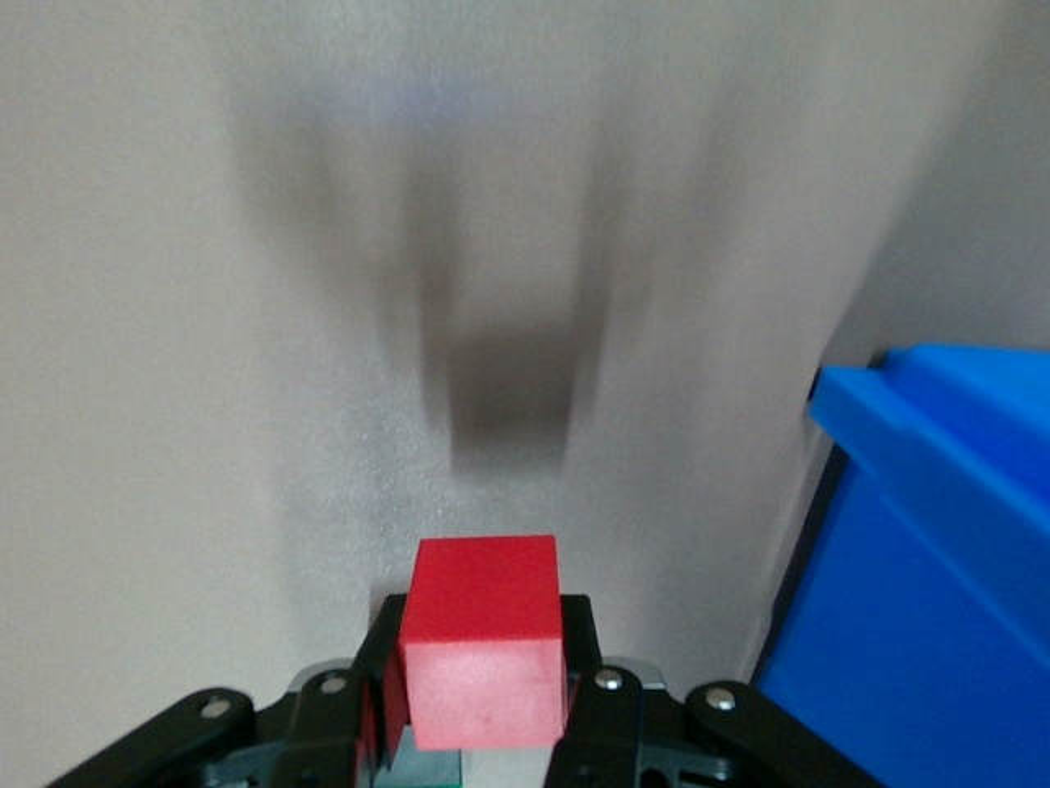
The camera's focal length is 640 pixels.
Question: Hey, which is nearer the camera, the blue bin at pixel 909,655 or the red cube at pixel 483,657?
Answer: The red cube

